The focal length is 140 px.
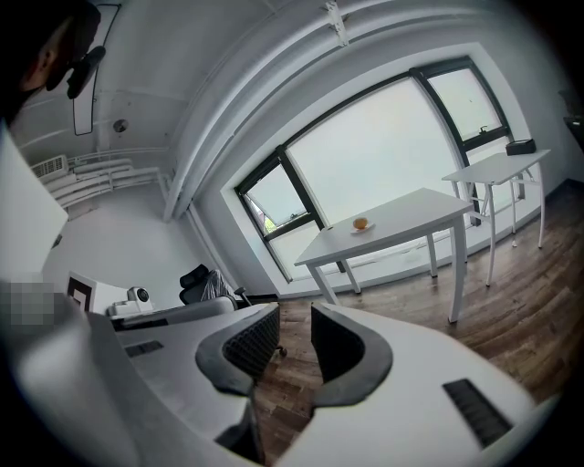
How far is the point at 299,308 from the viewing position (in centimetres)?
153.1

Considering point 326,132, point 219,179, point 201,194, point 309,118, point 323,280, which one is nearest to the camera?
point 323,280

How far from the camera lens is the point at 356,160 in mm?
1199

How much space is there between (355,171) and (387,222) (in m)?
0.85

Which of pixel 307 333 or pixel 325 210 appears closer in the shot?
pixel 307 333

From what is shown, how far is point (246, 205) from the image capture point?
6.331 ft

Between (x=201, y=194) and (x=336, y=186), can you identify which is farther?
(x=201, y=194)

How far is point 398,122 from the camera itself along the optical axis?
2.899 ft

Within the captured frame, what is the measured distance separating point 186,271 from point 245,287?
1040 millimetres

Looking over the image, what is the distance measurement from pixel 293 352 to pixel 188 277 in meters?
1.30

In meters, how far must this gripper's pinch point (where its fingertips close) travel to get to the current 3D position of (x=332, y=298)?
0.82

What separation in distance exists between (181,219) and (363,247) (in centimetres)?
271.1

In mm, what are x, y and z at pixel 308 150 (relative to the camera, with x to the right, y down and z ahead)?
(169, -892, 1365)

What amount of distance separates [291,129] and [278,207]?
1021 millimetres

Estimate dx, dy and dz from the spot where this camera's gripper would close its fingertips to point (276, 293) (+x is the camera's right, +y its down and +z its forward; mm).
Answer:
(-247, 833, 1825)

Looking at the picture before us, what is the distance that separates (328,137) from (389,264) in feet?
4.79

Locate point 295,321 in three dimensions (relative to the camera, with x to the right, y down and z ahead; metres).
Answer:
(0.021, 0.961, 1.352)

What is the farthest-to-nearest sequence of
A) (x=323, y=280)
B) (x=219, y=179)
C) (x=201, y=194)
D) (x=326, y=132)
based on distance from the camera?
(x=201, y=194) > (x=219, y=179) > (x=326, y=132) > (x=323, y=280)

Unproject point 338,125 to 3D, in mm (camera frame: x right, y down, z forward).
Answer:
(446, -1075, 1137)

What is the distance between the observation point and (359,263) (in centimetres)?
156.2

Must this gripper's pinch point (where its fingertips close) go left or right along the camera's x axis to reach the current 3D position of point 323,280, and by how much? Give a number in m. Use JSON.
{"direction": "right", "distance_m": 0.186}

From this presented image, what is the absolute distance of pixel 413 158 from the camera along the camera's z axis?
0.94 meters

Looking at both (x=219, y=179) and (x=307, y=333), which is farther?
(x=219, y=179)

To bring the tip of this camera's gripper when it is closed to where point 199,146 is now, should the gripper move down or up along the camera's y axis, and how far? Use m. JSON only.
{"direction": "up", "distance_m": 0.824}

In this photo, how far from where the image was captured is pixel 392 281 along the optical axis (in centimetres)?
112.1

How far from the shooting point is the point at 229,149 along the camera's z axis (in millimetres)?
1320

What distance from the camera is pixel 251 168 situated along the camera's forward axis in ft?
5.24
